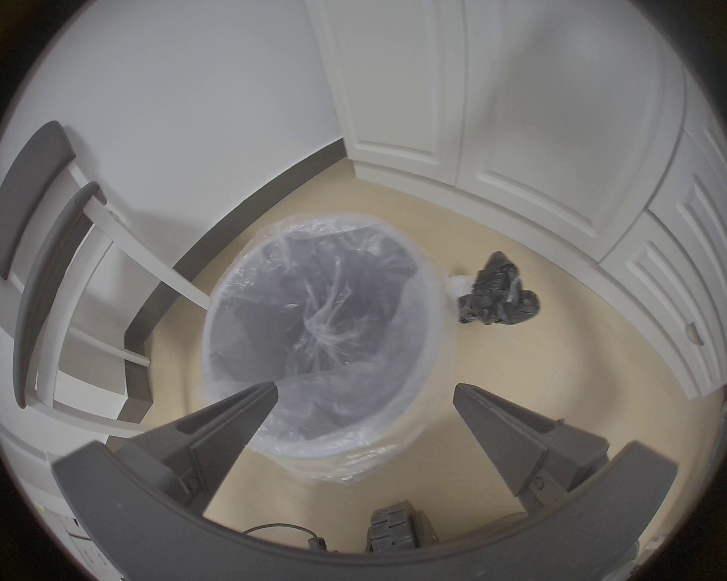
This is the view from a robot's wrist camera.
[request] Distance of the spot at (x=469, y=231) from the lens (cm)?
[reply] About 47.6 cm.
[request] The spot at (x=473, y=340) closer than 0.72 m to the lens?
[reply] Yes.
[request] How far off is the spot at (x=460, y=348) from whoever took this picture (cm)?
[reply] About 34.1 cm.
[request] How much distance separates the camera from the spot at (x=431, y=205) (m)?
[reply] About 0.550 m.
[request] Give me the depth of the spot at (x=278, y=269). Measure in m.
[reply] About 0.223 m.
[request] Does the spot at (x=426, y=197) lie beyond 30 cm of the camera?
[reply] Yes.
